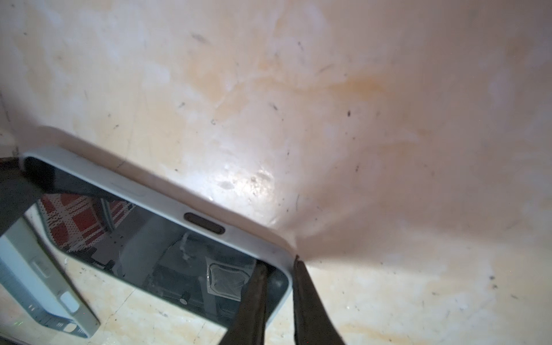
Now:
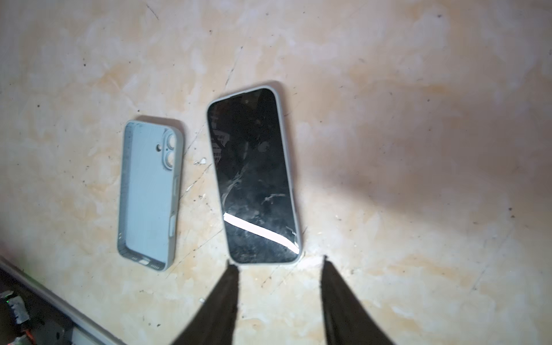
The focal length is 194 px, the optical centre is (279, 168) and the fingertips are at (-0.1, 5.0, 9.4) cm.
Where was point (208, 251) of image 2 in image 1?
[126, 316]
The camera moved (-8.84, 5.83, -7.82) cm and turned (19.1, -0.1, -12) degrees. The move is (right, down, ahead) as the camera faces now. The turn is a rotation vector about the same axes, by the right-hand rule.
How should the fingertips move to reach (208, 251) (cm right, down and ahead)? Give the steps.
In image 1: (126, 316)
Lens distortion: small
With the camera's turn undone = (126, 316) rotated by (-19.1, 0.1, 12) degrees = (22, 400)
Disparity in x = 22 - 208 = -186 px
Pixels from centre = 22 - 279 = -257 px
Depth = (focal length × move right - pixels from centre × move ahead) / disparity = (194 × (-8.84) - (-257) × (-7.82)) / (-186) = (-1714.96 - 2009.74) / (-186) = -3724.7 / (-186) = 20.0 cm
Right of the camera ≈ -7.4 cm
Down from the camera ≈ 8.1 cm
Offset = (right, down, depth) - fingertips = (-7.4, 8.1, 20.0) - (-0.1, 5.0, 9.4) = (-7.3, 3.1, 10.6) cm
Between the fingers? no
